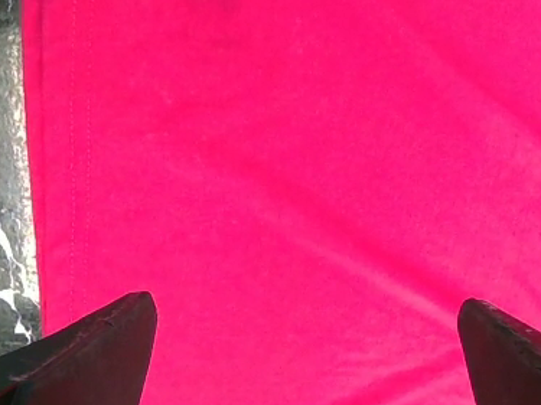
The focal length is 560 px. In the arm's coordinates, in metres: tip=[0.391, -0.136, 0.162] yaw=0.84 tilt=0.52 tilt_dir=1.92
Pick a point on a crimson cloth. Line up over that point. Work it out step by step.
Crimson cloth: pixel (333, 111)
Going straight down, the gripper lands at: (234, 158)
Gap right in the image: about 0.050 m
Gap up in the image: about 0.022 m
Image right, in the arm's axes = (cos(yaw), sin(yaw)) = (cos(0.84), sin(0.84)) = (0.667, 0.745)
Image up, in the arm's axes = (-sin(yaw), cos(yaw)) = (-0.745, 0.667)
Move = gap right * image right + gap up * image up = 0.050 * (0.667, 0.745) + 0.022 * (-0.745, 0.667) = (0.017, 0.052) m
New position = tip + move = (0.391, -0.136) + (0.017, 0.052) = (0.408, -0.084) m
Distance to move = sqrt(0.017^2 + 0.052^2) = 0.055 m
Lined up already (within 0.02 m)? 0.055 >= 0.02, so no
